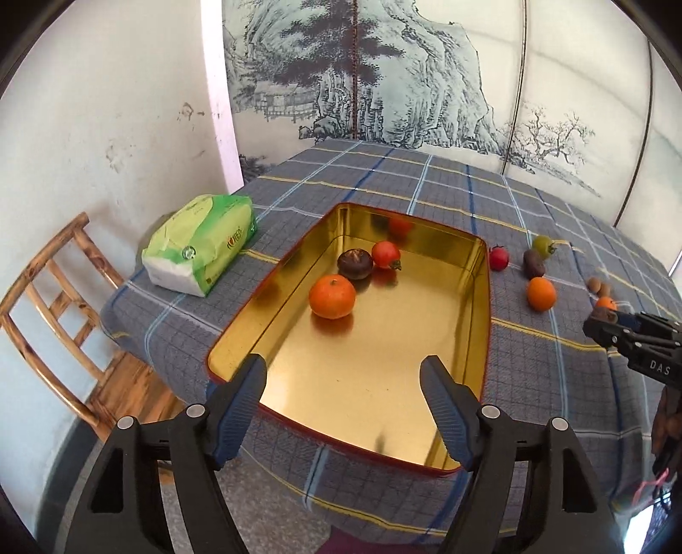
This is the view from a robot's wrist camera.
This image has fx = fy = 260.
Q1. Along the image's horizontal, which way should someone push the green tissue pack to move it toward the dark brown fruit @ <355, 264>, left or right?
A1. right

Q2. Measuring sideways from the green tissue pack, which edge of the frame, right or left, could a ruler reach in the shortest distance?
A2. left

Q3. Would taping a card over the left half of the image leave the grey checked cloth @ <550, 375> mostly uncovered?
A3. yes

